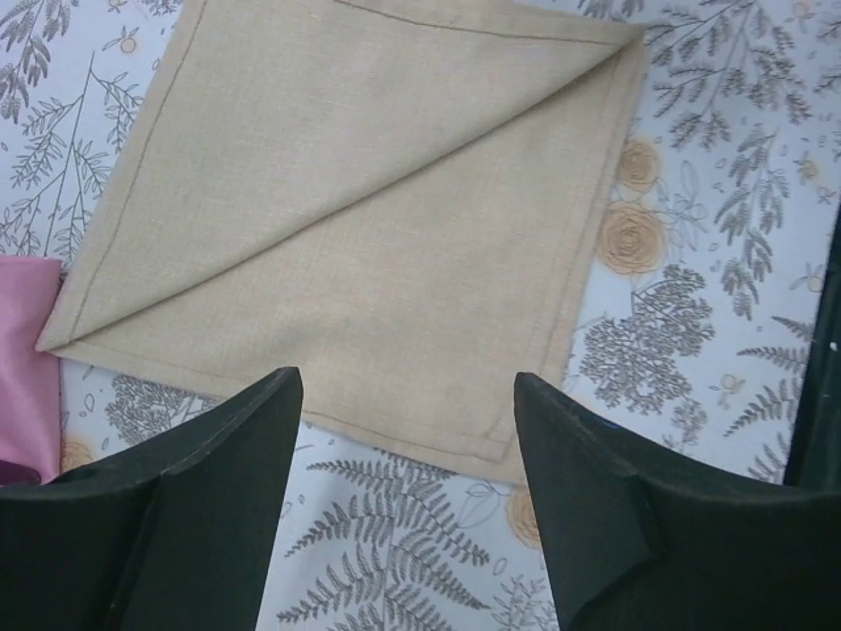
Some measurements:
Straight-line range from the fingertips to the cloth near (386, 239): 132 millimeters.
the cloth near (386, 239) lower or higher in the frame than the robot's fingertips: Higher.
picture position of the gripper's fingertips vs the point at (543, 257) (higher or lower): Lower.
